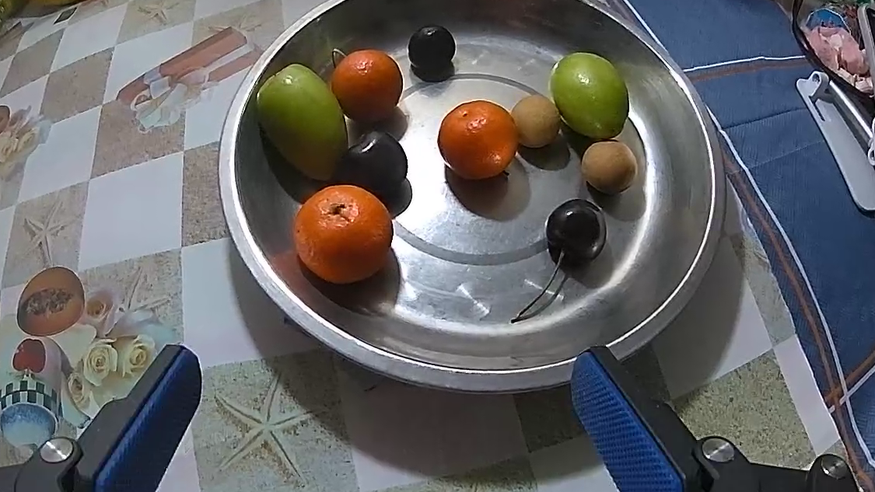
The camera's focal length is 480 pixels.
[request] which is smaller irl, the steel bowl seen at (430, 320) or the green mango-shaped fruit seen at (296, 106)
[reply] The green mango-shaped fruit.
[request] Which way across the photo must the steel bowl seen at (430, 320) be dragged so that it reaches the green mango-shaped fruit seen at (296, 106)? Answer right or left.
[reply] Left.
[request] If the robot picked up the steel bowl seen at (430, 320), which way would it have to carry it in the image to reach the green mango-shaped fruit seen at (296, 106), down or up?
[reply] Up.
